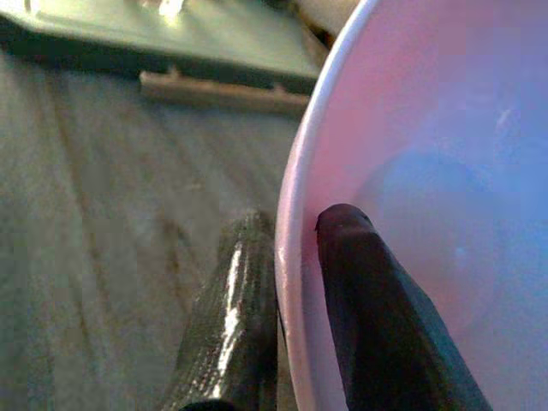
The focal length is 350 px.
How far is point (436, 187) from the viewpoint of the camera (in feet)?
0.408

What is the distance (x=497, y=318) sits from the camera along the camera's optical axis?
0.439 feet

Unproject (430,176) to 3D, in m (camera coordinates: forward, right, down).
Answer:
(0.123, 0.056, -0.008)

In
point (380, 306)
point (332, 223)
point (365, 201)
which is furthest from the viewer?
point (365, 201)

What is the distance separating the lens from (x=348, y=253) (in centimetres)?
7.0

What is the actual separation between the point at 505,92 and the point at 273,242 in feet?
0.345

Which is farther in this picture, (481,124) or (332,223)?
(481,124)

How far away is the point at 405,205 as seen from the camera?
12.1cm

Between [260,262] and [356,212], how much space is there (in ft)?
0.097

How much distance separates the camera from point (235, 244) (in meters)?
0.074

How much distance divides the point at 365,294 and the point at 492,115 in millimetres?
100

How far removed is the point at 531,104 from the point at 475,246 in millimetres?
55

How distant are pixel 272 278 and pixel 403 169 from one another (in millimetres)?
73

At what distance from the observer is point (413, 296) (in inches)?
2.47

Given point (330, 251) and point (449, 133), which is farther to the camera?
point (449, 133)

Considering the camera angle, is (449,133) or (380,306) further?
(449,133)

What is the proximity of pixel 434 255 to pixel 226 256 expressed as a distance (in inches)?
3.48

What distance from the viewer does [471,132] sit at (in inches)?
4.95

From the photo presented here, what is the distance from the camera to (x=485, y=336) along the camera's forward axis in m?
0.132

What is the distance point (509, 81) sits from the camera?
0.396 ft

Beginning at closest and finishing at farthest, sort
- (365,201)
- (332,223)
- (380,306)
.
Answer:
(380,306) → (332,223) → (365,201)

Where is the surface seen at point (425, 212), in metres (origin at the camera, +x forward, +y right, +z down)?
(0.124, 0.054, 0.004)

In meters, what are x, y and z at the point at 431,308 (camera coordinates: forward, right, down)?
(0.063, 0.029, 0.020)
